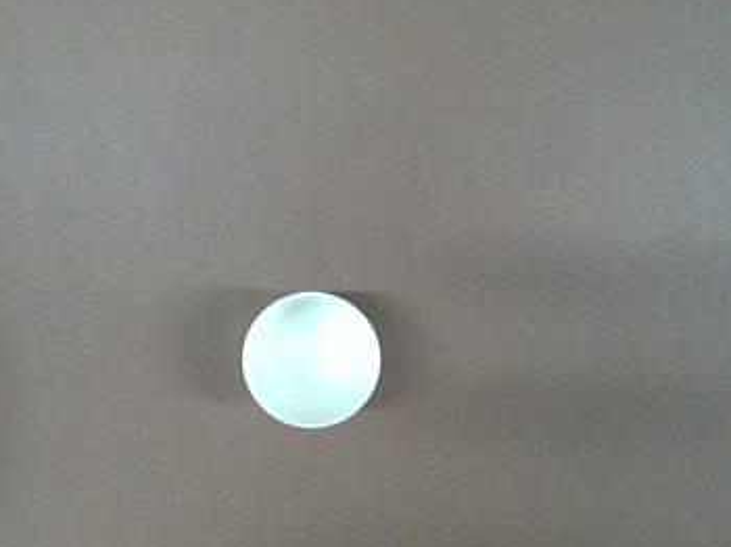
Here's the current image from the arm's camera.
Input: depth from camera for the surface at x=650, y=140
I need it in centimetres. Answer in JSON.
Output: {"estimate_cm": 53.6}
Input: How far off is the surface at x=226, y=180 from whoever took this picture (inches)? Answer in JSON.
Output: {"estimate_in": 20.5}
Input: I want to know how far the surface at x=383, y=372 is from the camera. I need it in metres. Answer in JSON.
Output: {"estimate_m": 0.537}
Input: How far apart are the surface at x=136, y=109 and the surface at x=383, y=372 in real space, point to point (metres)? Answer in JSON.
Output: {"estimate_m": 0.234}
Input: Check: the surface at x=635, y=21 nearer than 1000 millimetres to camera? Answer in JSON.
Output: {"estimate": true}
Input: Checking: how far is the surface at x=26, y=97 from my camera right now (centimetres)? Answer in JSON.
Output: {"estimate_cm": 50.6}
